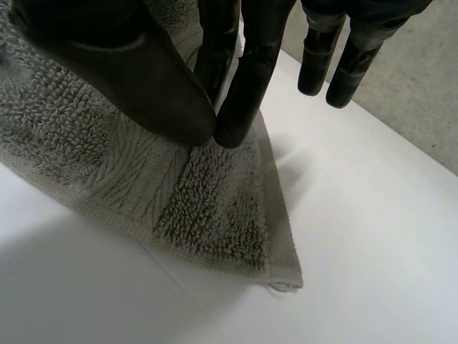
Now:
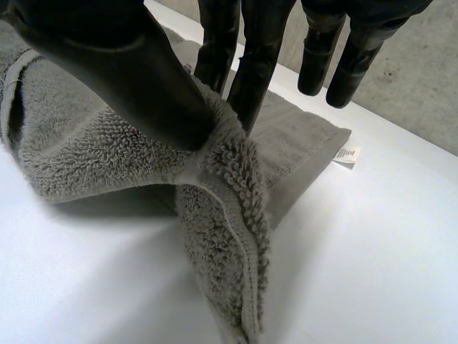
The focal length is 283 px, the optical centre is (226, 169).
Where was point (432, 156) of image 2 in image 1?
[401, 148]
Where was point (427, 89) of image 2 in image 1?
[405, 77]
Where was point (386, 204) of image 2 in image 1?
[356, 193]
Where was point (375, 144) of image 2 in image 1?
[348, 128]
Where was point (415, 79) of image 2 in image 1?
[394, 66]
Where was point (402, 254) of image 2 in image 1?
[369, 249]
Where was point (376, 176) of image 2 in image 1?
[348, 162]
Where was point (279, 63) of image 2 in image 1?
hidden
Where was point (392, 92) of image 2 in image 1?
[369, 77]
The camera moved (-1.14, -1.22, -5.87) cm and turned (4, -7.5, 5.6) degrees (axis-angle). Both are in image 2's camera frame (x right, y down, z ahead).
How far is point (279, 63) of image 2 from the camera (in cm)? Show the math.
Match in image 1: hidden, so can't triangulate
Depth by eye ≈ 67.4 cm
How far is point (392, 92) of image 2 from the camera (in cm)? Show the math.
Match in image 1: (369, 77)
Lens distortion: small
Corrected for the turn = (369, 77) rotated by (-4, 7.5, -5.6) degrees = (405, 76)
Shift in y = 76 - 92 = -16 px
Pixels from centre = 76 - 169 = -93 px
Depth = (focal length × move down - pixels from centre × move ahead) / shift = (283 × (-1.22) - (-93) × (-5.87)) / (-16) = (-345.26 - 545.91) / (-16) = -891.17 / (-16) = 55.7 cm
